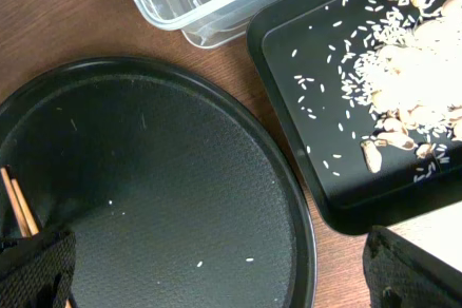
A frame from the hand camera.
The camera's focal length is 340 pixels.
Prompt: Estimate how far the black tray located at (362,198) sits to the left or right of the gripper tips. In m, please.
Response: right: 0.121 metres

Prompt: Project the fingertip-to-black tray located at (362,198) vector onto the approach axis: how long is it (m)?
Response: approximately 0.163 metres

